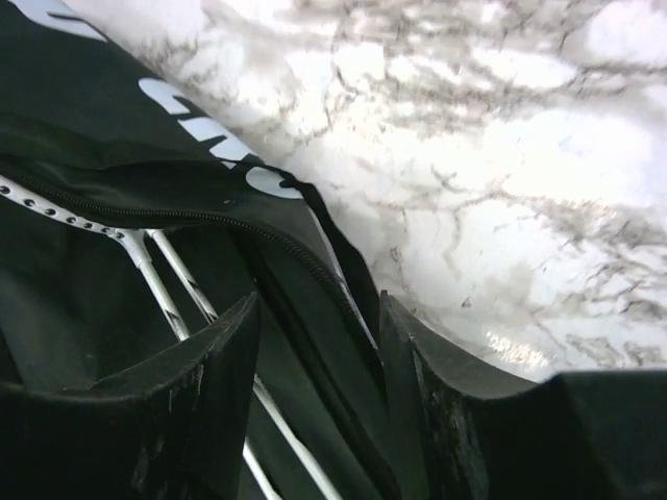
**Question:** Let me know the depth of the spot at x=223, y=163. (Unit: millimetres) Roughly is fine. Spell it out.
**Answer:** Two hundred twenty-five millimetres.

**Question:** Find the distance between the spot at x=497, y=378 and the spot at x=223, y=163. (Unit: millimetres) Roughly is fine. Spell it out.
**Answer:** One hundred ninety millimetres.

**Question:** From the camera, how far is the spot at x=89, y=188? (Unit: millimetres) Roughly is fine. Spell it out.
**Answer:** One hundred ninety-two millimetres.

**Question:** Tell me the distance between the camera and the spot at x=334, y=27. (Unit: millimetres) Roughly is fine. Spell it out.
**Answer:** Three hundred twenty-eight millimetres.

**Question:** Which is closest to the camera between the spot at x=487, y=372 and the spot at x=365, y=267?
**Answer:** The spot at x=487, y=372.

